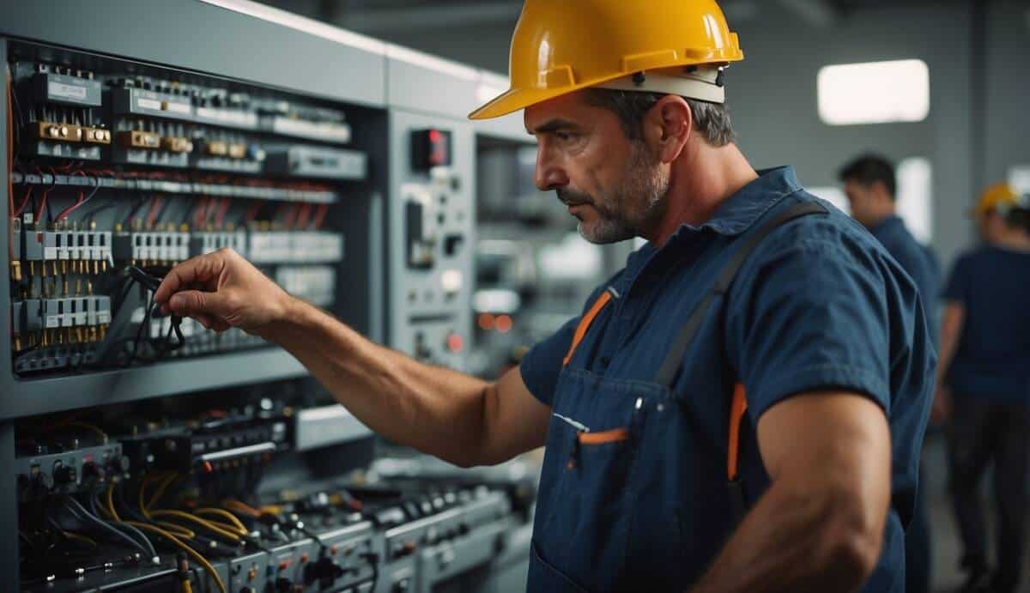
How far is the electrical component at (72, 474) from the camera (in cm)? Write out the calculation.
Endpoints: (16, 480), (128, 461)
Real span ~ 18.9 cm
Span in the image = sqrt((128 - 16)**2 + (480 - 461)**2) = 114 px
Focal length ~ 970 px
Depth = focal length * real span / span in the image = 970 * 18.9 / 114 = 160.8 cm
